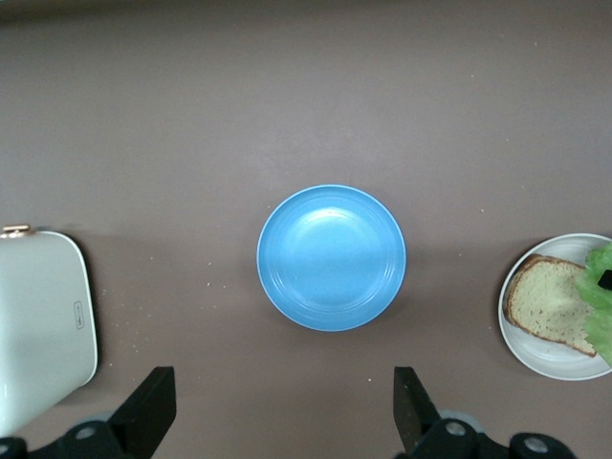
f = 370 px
Can you see if the blue plate located at (x=330, y=249) is left of the fingertips? -> No
From the tips of the fingers, how far forward along the approach axis is the blue plate located at (x=330, y=249), in cm? Reply in plain English. -> 34.9 centimetres along the approach axis.
Check the wrist cam and decide if the hand goes up or down to aim at the blue plate located at (x=330, y=249). Reply in plain English. -> Should be up.
